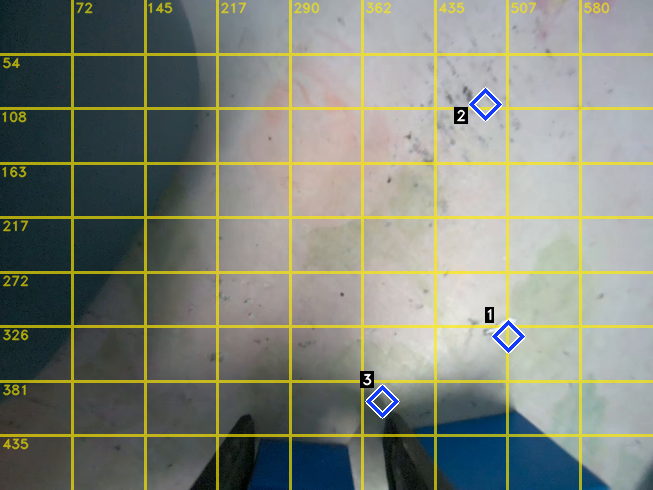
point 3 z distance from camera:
4 inches.
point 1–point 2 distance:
3 inches.
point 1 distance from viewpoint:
4 inches.
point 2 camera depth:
4 inches.
